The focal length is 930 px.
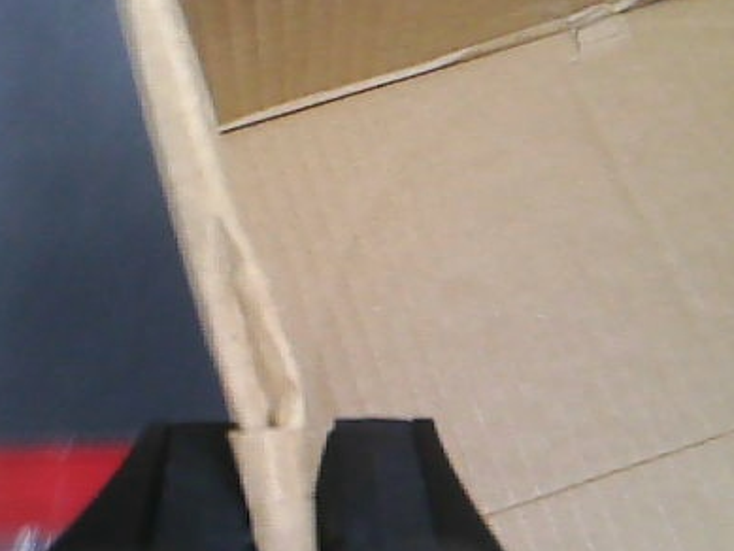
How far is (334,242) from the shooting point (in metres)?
0.302

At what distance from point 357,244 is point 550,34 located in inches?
4.16

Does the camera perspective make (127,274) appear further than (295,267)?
Yes

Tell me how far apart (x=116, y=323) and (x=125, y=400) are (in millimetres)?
43

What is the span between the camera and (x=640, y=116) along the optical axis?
1.070 ft

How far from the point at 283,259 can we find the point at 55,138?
10.93 inches

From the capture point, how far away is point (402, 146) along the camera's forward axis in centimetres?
31.5

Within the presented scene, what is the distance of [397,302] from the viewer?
0.297 m

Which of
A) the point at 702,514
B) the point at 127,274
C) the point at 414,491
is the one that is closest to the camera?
the point at 414,491

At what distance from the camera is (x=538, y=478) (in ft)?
0.932

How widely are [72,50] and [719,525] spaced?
443mm

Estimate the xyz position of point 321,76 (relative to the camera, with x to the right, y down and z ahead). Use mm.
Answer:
(-15, -66, 304)

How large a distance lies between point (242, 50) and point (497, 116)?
0.095 metres

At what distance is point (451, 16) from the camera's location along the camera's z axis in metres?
0.301

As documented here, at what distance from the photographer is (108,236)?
1.578ft

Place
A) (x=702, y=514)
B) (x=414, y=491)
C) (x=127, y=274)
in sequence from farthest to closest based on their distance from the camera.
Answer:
(x=127, y=274), (x=702, y=514), (x=414, y=491)

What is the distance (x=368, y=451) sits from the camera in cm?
10.0

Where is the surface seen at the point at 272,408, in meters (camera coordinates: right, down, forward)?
(-0.010, 0.013, 0.094)

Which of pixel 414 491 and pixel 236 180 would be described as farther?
pixel 236 180

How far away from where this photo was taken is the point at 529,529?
279 millimetres

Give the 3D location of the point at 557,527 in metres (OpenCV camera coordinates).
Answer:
(0.054, 0.072, 0.280)

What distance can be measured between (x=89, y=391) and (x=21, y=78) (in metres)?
0.216

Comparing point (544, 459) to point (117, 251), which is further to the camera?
point (117, 251)
